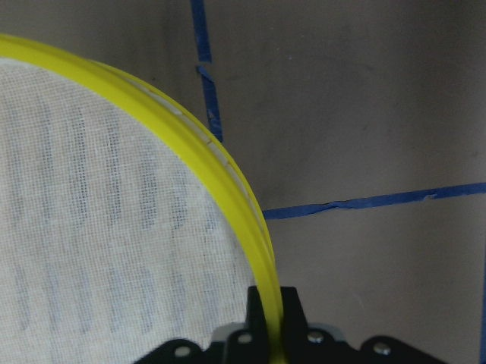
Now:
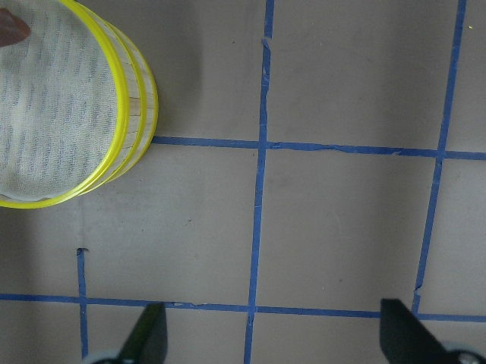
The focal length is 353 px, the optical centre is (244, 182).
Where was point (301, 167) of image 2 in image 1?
[294, 242]
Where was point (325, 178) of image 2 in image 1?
[331, 250]
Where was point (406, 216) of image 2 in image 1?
[456, 279]
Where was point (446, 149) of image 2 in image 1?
out of view
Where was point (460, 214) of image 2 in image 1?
out of view
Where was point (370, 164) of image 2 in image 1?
[393, 219]
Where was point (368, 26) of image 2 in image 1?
[359, 15]
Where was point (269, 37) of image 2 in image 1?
[208, 61]
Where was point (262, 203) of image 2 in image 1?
hidden
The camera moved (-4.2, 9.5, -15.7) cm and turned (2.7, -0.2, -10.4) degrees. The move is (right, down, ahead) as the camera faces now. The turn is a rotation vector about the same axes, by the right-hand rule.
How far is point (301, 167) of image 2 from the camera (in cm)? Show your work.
Match in image 1: (294, 242)
Lens distortion: small
Without the rotation = (294, 242) rotated by (-2.7, 0.2, 10.4) degrees = (282, 267)
Parallax in y = 267 - 167 = 100 px
Pixels from centre = 267 - 182 = 85 px
Depth = (focal length * move down - pixels from centre * move ahead) / parallax = (353 * 9.5 - 85 * (-15.7)) / 100 = (3353.5 - (-1334.5)) / 100 = 4688 / 100 = 46.9 cm
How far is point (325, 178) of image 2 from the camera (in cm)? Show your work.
Match in image 1: (331, 250)
Lens distortion: small
Without the rotation = (331, 250) rotated by (-2.7, 0.2, 10.4) degrees = (318, 282)
Parallax in y = 282 - 178 = 104 px
Pixels from centre = 282 - 182 = 100 px
Depth = (focal length * move down - pixels from centre * move ahead) / parallax = (353 * 9.5 - 100 * (-15.7)) / 104 = (3353.5 - (-1570)) / 104 = 4923.5 / 104 = 47.3 cm
